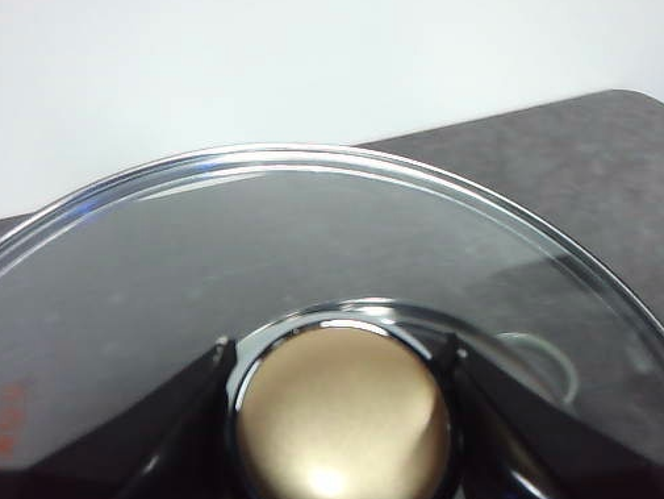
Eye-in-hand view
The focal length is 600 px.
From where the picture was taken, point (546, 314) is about 7.1 in away.
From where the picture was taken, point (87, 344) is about 6.8 in away.
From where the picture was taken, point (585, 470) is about 3.0 in away.
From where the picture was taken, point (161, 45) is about 27.7 in away.
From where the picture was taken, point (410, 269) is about 7.4 in away.
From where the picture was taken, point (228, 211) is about 7.8 in away.
